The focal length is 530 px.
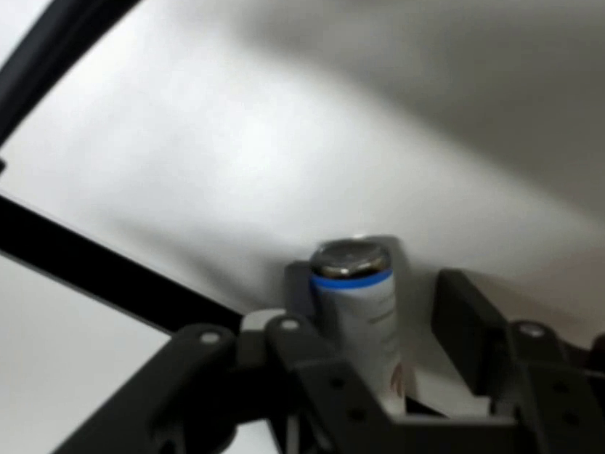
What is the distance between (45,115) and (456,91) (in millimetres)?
121

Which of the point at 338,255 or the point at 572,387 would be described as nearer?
the point at 572,387

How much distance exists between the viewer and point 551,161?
16.2cm

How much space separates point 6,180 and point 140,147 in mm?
45

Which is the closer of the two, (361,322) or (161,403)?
(161,403)

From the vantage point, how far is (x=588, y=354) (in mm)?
124

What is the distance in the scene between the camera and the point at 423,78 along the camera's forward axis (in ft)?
0.508

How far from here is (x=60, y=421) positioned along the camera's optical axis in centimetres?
19.3

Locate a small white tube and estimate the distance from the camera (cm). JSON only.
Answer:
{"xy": [361, 319], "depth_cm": 15.3}

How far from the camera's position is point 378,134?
0.524ft

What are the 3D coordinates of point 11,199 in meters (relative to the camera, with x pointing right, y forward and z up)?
(-0.093, 0.166, 0.009)

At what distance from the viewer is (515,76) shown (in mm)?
155

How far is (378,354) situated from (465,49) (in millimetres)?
90

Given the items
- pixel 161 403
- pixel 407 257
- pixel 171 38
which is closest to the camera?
pixel 161 403

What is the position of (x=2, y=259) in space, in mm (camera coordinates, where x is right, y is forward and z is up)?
(-100, 173, -11)

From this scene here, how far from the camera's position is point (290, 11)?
5.88 inches

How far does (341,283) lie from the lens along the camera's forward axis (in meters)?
0.151
